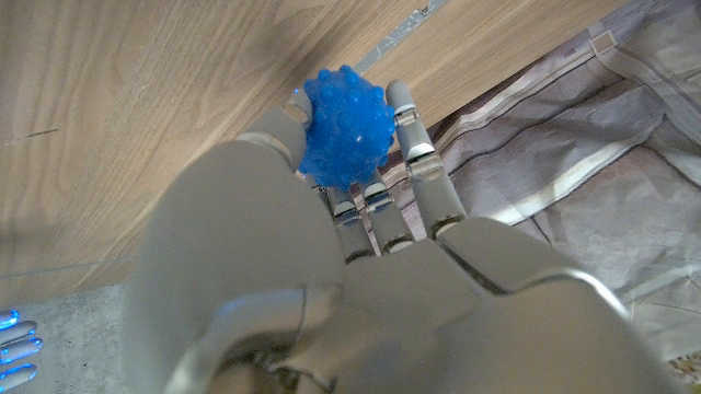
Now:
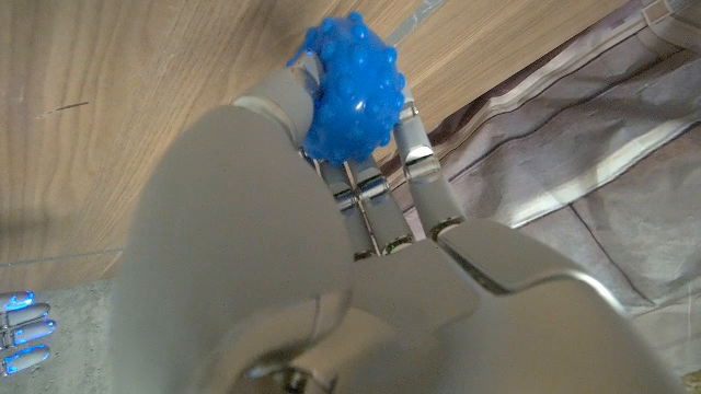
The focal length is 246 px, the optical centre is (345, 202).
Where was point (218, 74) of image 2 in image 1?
[190, 102]
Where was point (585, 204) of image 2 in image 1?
[545, 216]
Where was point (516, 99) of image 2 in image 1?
[484, 117]
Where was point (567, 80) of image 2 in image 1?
[528, 102]
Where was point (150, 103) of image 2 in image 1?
[122, 128]
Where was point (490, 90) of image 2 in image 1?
[461, 107]
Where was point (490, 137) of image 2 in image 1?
[460, 153]
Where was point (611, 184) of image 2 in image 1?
[567, 199]
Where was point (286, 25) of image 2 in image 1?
[254, 59]
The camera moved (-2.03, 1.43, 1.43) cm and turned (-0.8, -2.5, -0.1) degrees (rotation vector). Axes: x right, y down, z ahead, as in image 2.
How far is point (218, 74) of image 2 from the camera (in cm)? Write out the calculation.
Match in image 1: (190, 102)
Lens distortion: small, but non-square pixels can throw off triangulation
Estimated depth ≈ 20.7 cm
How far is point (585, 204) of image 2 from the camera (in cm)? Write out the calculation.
Match in image 1: (545, 216)
Lens distortion: small
Corrected for the turn = (545, 216) rotated by (0.8, 2.5, 0.1) degrees = (563, 213)
Disparity in x = 563 - 585 = -22 px
Pixels from centre = 563 - 345 = 218 px
Depth = (focal length * move right - pixels from centre * move ahead) / disparity = (246 * (-2.03) - 218 * 1.43) / (-22) = (-499.38 - 311.74) / (-22) = -811.12 / (-22) = 36.9 cm
